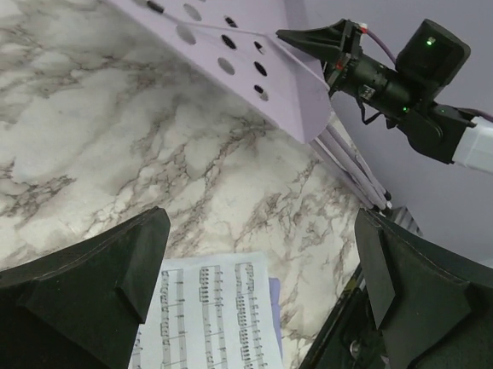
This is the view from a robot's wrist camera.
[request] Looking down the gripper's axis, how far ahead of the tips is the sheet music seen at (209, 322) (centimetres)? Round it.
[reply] 4 cm.
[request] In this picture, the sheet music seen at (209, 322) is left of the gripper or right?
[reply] Left.
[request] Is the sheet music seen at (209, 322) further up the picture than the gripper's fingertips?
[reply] No.
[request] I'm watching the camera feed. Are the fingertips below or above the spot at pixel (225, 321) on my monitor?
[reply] Above.
